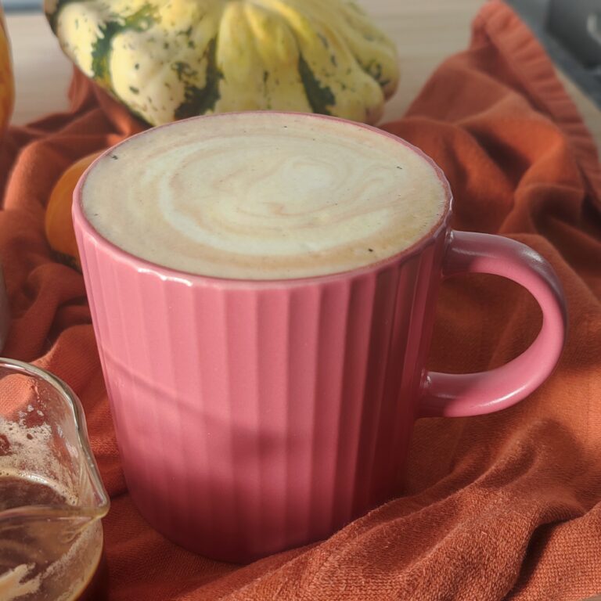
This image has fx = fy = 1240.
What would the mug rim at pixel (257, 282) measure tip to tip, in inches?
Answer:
3.2 in
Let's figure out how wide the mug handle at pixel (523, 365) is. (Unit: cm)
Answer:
3.4 cm
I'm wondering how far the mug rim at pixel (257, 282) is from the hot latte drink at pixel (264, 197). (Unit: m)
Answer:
0.034 m
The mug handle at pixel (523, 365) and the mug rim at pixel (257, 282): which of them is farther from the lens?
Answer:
the mug handle
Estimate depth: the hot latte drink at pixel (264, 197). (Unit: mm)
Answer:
290 mm
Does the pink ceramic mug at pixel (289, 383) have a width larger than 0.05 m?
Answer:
yes
